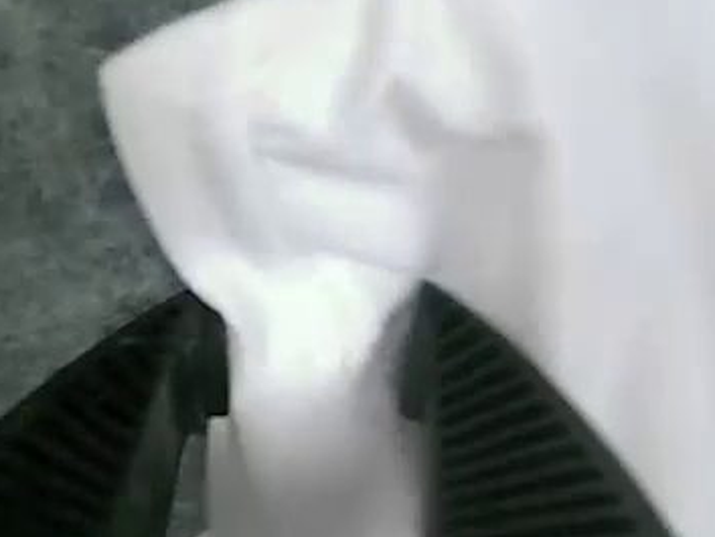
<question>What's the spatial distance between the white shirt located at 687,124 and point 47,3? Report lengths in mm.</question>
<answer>Estimated: 75 millimetres.</answer>
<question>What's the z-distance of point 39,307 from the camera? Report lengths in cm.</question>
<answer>It's about 11.7 centimetres away.</answer>
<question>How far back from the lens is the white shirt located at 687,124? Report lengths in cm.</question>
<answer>It's 11.1 centimetres away.</answer>
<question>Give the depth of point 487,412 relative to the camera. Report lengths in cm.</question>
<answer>That's 10.5 centimetres.</answer>
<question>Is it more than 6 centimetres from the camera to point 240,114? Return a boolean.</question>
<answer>true</answer>
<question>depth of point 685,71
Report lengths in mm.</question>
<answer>It's about 108 millimetres away.</answer>
